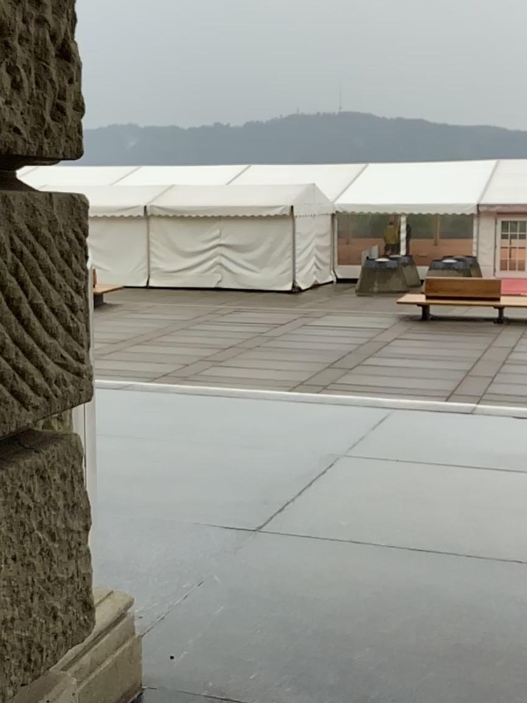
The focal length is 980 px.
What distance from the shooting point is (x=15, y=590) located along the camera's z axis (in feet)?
6.15

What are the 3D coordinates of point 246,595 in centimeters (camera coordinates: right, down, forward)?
(-6, 87, 355)

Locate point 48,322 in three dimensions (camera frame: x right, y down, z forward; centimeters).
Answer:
(-42, -6, 191)

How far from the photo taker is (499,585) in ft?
11.8

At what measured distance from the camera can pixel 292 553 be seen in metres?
3.97

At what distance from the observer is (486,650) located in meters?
3.10

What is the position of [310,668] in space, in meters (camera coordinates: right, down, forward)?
(0.14, 0.95, 2.98)

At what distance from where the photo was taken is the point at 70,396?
2030mm

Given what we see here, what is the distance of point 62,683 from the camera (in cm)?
208

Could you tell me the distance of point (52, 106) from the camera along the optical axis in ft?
5.95

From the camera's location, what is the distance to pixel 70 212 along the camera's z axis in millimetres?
1990

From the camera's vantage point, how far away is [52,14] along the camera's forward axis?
180 cm
